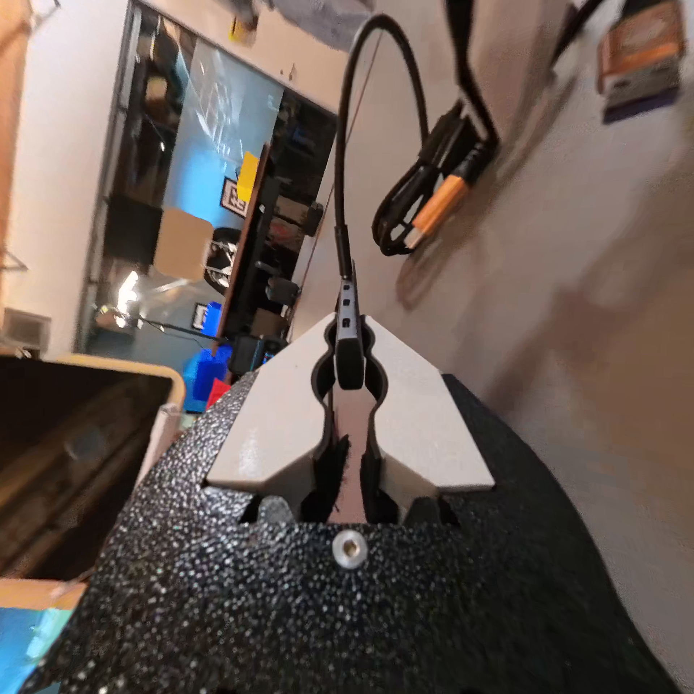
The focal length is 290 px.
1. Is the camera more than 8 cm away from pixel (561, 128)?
yep
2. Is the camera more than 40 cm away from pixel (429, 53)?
nope
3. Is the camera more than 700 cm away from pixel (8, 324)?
nope
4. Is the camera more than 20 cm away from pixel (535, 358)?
nope
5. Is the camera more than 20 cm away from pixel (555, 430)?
nope
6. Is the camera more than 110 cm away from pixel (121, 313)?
yep
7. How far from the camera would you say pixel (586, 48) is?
11.7 cm, roughly.
